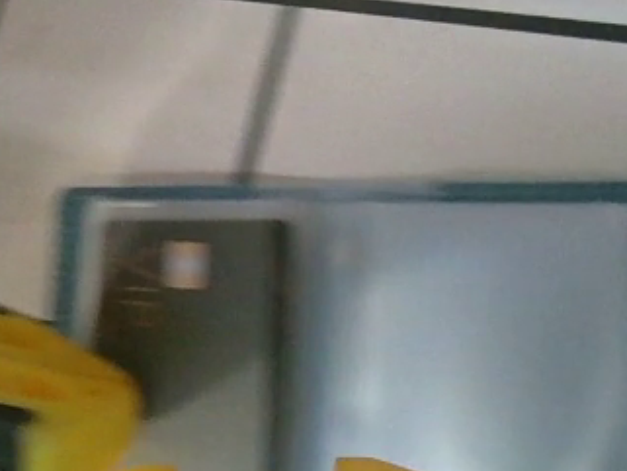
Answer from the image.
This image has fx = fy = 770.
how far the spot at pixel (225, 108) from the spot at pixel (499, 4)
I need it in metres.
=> It comes to 0.070 metres.
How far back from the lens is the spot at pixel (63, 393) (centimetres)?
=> It's 16.0 centimetres away.
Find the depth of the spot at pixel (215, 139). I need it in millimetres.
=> Depth: 196 millimetres.
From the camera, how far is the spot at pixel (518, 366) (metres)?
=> Around 0.159 metres.
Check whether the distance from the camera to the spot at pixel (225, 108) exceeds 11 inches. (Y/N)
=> N.
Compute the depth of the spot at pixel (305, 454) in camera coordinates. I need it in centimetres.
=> Close to 16.8 centimetres.
